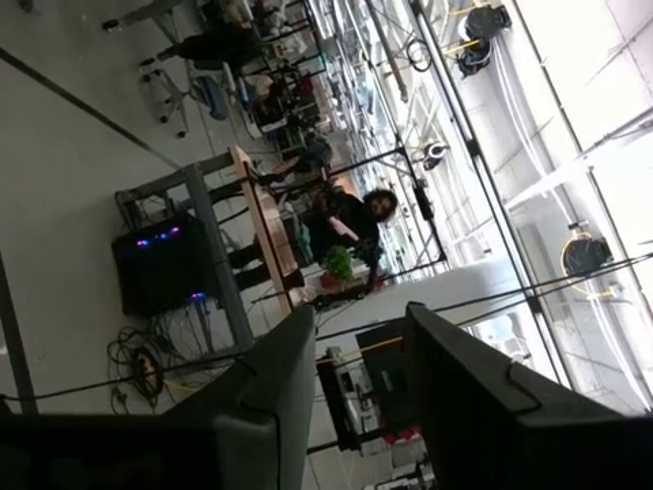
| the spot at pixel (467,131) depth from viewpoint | 330.1 cm. |
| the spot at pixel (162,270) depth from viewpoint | 242.7 cm. |
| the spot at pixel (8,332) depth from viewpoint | 157.9 cm. |
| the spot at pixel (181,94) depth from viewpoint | 401.6 cm. |
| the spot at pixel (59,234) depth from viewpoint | 203.6 cm. |
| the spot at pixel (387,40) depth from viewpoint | 479.3 cm. |
